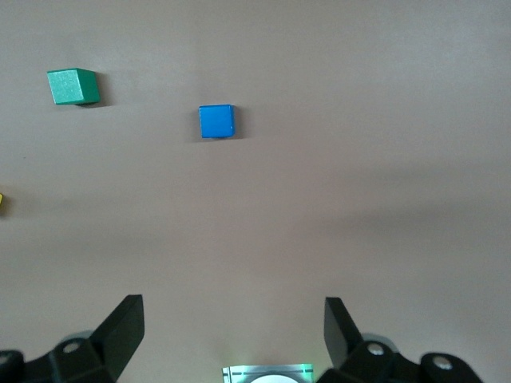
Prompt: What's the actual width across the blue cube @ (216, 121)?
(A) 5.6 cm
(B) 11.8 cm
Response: A

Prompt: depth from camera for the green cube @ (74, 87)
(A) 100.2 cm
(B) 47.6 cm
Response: B

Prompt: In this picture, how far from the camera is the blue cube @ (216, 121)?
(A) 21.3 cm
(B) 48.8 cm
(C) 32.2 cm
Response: B

